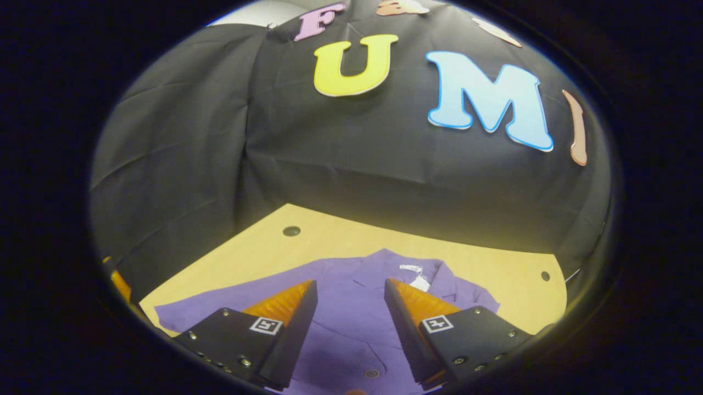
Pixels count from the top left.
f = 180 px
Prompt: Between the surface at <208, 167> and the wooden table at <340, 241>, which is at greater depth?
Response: The surface at <208, 167>

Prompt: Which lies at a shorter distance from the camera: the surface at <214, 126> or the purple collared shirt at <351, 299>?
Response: The purple collared shirt at <351, 299>

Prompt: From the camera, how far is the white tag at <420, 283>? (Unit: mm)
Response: Roughly 316 mm

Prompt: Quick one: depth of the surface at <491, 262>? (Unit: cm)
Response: Roughly 34.8 cm

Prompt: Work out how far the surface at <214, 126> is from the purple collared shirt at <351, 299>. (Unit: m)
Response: Roughly 1.003 m

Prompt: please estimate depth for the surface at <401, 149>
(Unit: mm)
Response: Roughly 435 mm

